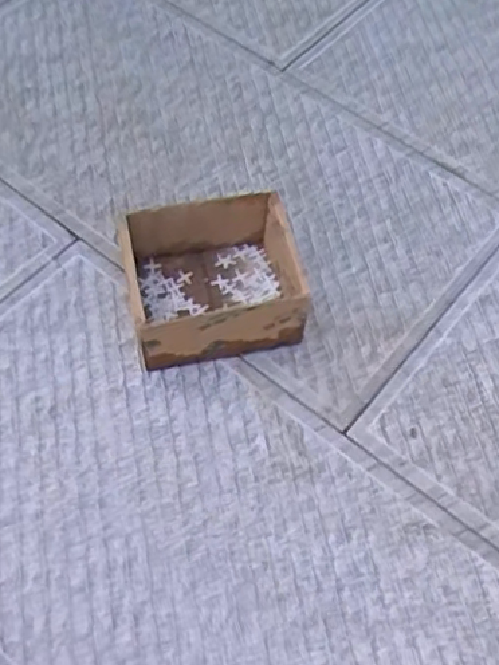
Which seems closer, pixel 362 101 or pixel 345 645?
pixel 345 645

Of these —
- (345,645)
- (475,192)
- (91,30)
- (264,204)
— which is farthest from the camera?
(91,30)

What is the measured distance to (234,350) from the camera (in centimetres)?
63.2

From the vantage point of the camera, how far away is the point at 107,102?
0.783 meters

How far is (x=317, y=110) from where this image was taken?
800mm

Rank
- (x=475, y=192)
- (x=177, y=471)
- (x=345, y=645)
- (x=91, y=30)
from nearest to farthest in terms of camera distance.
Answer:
(x=345, y=645) < (x=177, y=471) < (x=475, y=192) < (x=91, y=30)

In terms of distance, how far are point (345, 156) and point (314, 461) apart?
33.1 centimetres

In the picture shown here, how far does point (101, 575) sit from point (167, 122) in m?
0.455

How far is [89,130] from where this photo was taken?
2.481 feet

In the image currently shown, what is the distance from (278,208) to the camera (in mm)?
639

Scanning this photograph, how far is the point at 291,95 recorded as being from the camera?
2.650 feet

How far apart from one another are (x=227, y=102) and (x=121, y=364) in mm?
324

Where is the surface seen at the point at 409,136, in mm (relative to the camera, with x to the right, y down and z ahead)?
(166, -203, 791)

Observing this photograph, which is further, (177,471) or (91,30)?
(91,30)

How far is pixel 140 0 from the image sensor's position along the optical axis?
0.869 metres

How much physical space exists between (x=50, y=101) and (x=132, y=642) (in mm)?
527

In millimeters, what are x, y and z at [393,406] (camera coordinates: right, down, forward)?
(119, 62, 626)

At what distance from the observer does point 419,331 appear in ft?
2.186

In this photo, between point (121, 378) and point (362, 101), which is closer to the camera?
point (121, 378)

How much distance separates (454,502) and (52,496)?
0.311m

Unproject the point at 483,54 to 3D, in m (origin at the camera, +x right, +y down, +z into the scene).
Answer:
(0.261, -0.310, 0.854)

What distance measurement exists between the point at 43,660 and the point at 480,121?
2.162 feet

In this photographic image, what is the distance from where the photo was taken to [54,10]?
0.847 m
